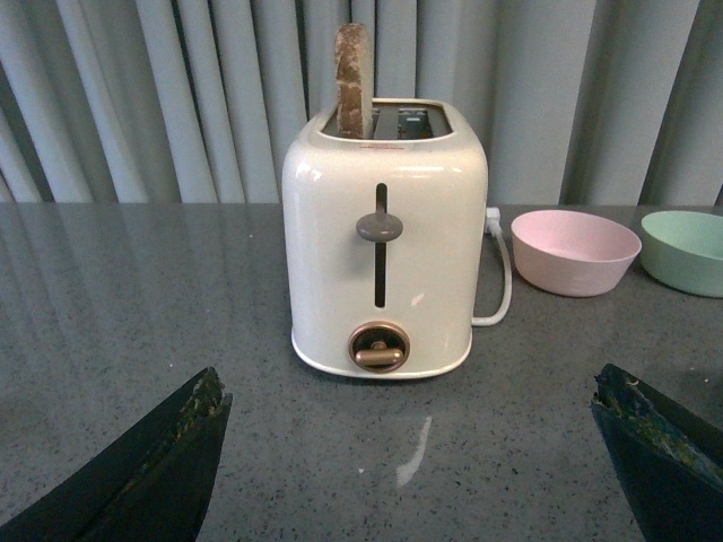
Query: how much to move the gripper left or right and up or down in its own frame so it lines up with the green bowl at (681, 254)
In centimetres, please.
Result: right by 28.0 cm / down by 11.3 cm
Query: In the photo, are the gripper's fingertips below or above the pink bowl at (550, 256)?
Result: below
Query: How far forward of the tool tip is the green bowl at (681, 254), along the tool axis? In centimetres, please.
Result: approximately 28.0 cm
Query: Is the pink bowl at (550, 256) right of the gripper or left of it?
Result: right
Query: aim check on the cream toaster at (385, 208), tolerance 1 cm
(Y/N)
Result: N
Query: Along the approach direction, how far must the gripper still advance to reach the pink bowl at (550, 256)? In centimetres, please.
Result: approximately 27.0 cm
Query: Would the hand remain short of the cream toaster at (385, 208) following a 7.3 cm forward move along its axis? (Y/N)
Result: Y
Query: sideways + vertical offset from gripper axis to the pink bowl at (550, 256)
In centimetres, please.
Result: right by 15.6 cm / down by 11.1 cm
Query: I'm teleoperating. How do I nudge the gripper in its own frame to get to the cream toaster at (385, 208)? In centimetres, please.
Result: right by 0.5 cm / down by 2.0 cm / forward by 15.3 cm
